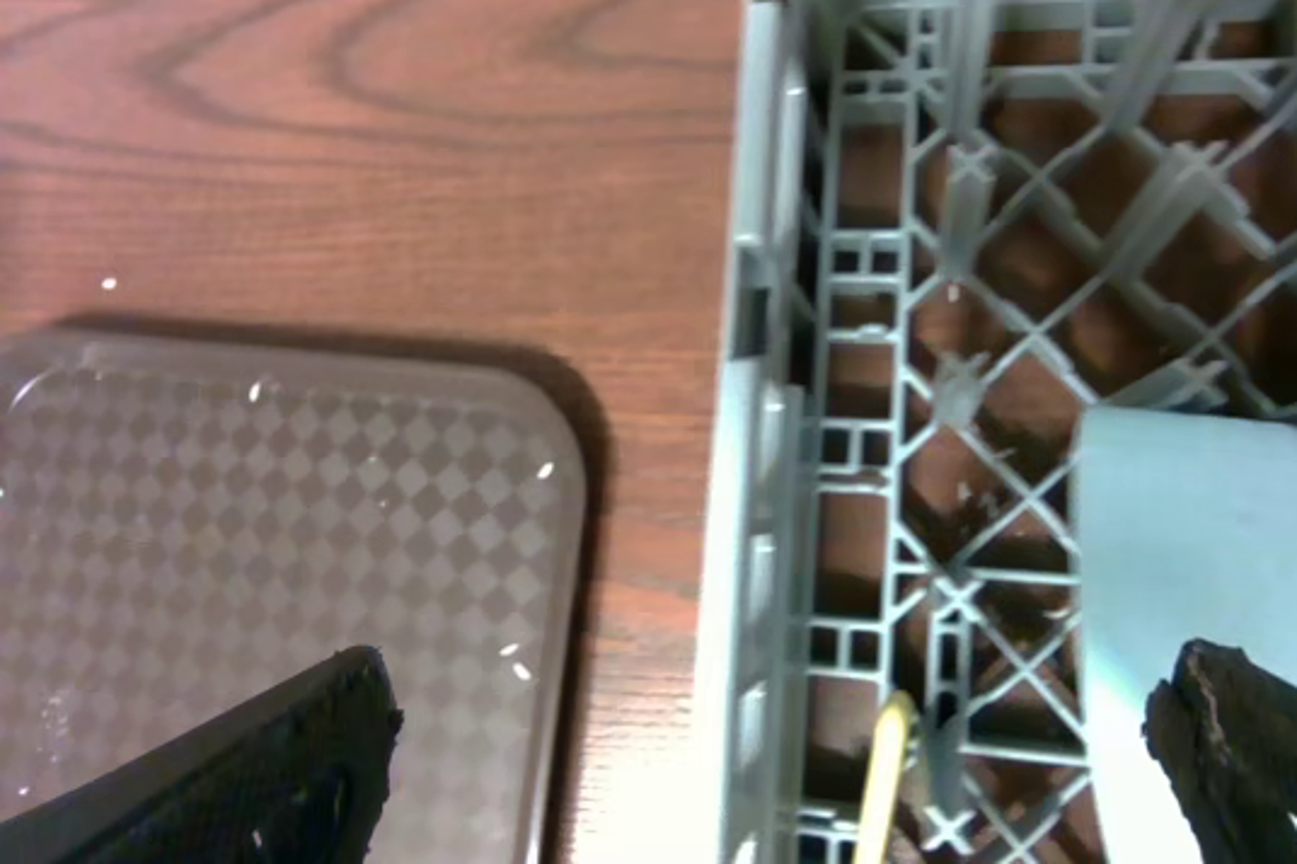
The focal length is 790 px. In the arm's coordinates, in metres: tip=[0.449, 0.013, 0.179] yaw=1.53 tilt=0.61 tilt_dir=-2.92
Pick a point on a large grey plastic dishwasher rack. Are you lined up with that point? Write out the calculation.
Large grey plastic dishwasher rack: at (913, 68)
Spot straight below the gripper: (857, 607)
Error right in the image ~ 0.022 m
Error up in the image ~ 0.188 m
Image right, in the arm's axes = (cos(yaw), sin(yaw)) = (cos(1.53), sin(1.53)) = (0.041, 0.999)
Image up, in the arm's axes = (-sin(yaw), cos(yaw)) = (-0.999, 0.041)
Move = error right * image right + error up * image up = 0.022 * (0.041, 0.999) + 0.188 * (-0.999, 0.041) = (-0.187, 0.030) m
Target = tip + move = (0.449, 0.013) + (-0.187, 0.030) = (0.262, 0.043) m
Distance to move = sqrt((-0.187)**2 + 0.030**2) = 0.189 m
Lined up (within 0.02 m)? 0.189 >= 0.02, so no
